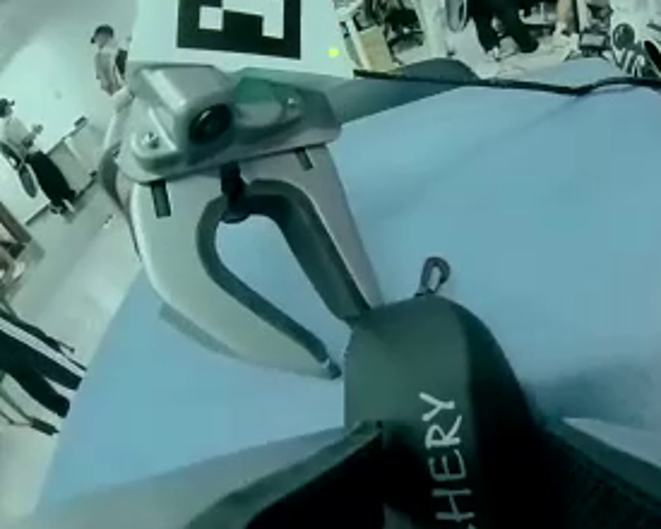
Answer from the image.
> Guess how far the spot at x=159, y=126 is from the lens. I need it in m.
Around 0.142 m.
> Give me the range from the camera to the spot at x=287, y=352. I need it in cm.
About 16.3 cm from the camera.
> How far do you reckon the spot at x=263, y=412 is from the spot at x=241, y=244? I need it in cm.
It comes to 21.6 cm.
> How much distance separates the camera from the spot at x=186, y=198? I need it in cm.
I'd estimate 15.3 cm.
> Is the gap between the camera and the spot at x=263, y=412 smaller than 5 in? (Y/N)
N
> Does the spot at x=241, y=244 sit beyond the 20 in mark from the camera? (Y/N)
N
